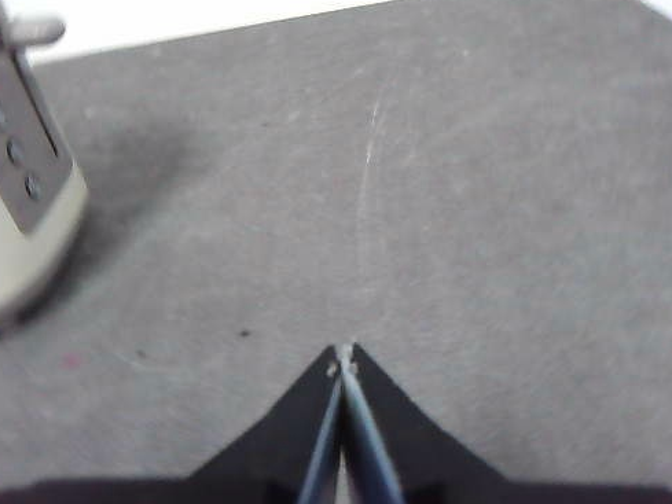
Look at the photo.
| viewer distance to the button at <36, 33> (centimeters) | 32.7 |
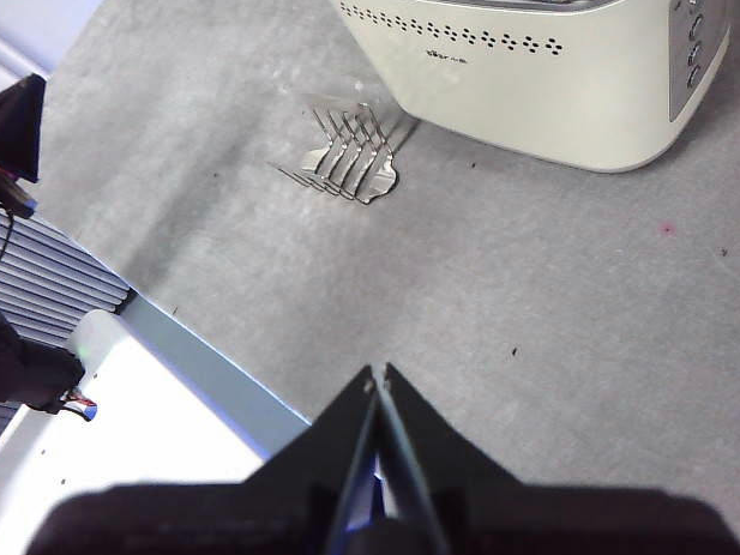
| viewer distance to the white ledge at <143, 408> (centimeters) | 54.0 |
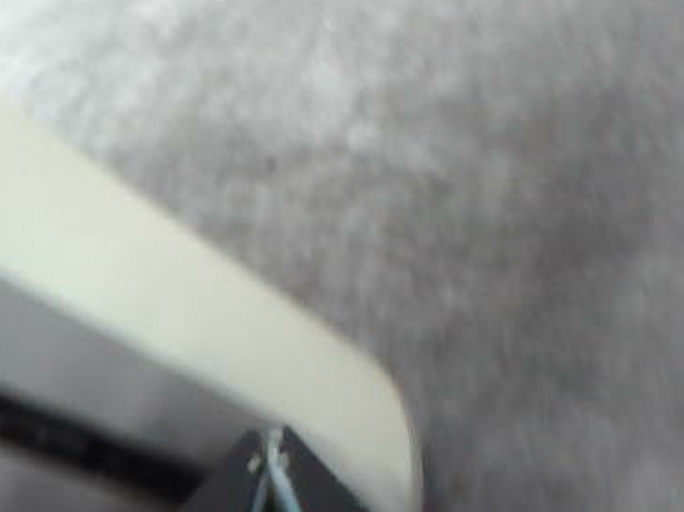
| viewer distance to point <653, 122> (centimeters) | 21.8 |
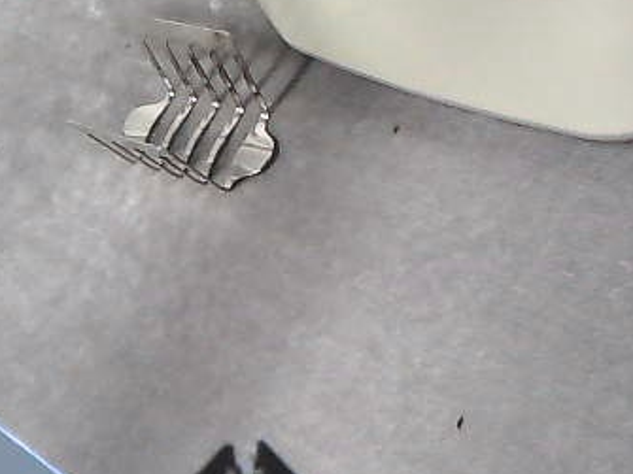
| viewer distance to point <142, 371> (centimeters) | 46.9 |
